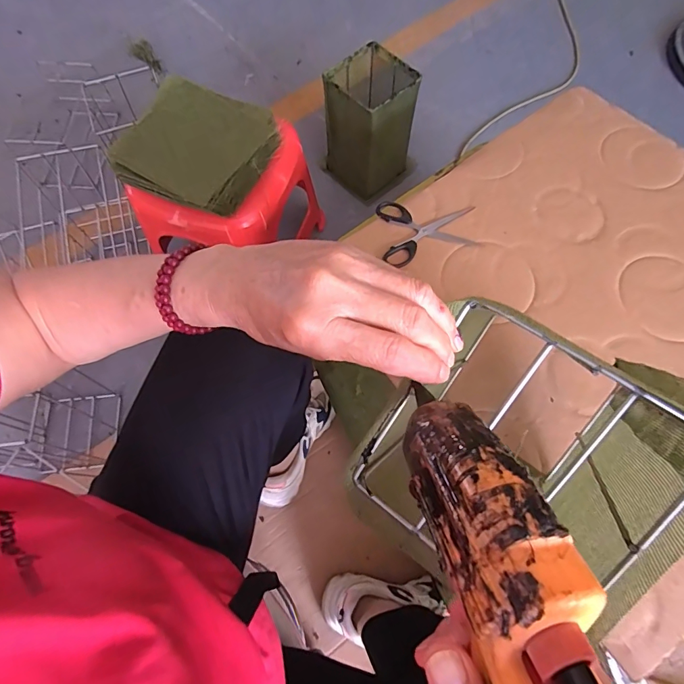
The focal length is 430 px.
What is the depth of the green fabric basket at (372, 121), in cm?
96.3
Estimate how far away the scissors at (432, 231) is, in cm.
58.2
